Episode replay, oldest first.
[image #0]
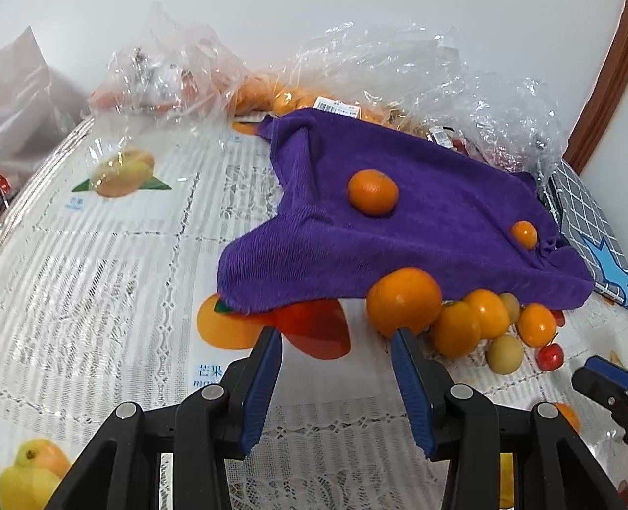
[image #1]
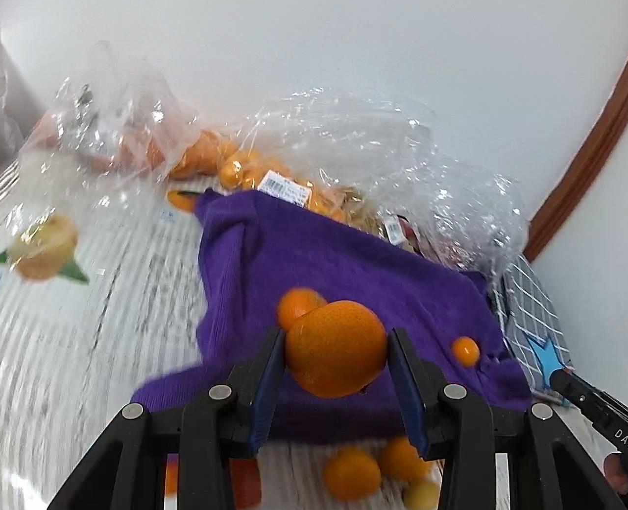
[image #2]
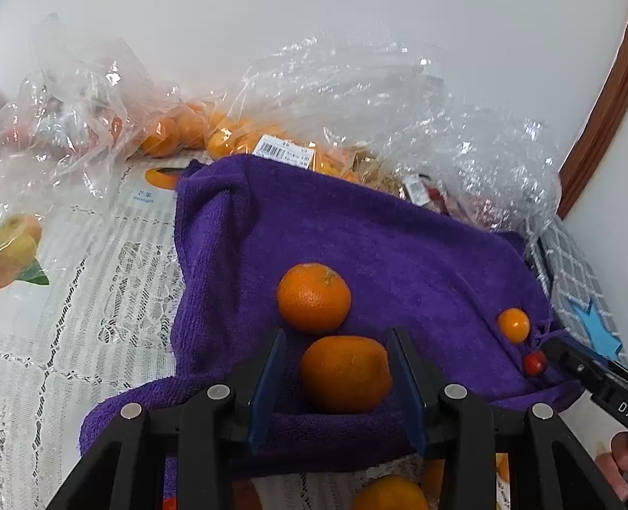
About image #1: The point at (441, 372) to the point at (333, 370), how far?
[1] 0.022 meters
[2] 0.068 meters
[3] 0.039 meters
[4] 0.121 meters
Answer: [3]
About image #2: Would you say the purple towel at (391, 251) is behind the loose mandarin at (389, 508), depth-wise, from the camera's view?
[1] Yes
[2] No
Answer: [1]
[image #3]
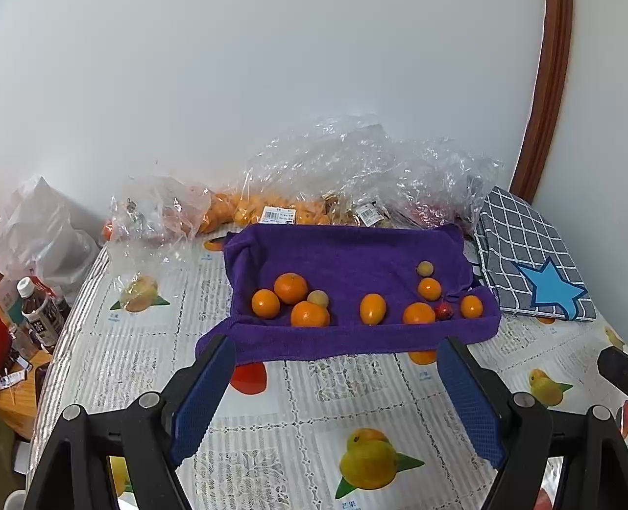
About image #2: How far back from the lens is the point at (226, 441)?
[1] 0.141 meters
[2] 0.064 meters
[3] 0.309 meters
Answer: [2]
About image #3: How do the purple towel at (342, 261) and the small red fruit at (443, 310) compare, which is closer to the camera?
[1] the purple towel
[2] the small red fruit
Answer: [2]
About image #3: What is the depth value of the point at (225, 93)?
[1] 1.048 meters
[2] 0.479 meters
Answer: [2]
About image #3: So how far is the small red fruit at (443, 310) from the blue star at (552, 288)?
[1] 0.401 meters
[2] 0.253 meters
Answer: [2]
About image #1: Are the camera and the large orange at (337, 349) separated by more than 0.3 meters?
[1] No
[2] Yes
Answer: [1]
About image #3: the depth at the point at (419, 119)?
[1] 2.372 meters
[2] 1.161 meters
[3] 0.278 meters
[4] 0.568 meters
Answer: [4]
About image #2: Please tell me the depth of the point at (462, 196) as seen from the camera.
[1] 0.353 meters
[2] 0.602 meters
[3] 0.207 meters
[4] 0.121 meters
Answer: [1]
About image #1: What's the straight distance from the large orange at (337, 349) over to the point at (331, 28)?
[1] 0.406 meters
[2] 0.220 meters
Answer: [1]
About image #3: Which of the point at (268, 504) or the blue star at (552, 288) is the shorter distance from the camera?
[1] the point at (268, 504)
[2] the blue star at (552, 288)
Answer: [1]
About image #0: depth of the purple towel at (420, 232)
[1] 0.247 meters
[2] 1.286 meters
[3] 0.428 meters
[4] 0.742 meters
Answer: [1]
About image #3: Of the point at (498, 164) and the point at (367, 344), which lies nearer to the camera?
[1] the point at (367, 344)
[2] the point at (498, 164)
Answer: [1]
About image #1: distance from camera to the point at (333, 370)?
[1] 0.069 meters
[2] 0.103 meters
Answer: [2]
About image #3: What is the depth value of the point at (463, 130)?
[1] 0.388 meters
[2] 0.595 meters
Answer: [2]
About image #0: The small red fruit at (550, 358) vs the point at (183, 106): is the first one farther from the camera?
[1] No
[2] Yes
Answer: [1]
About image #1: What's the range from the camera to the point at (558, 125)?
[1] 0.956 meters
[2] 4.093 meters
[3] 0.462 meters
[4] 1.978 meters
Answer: [3]
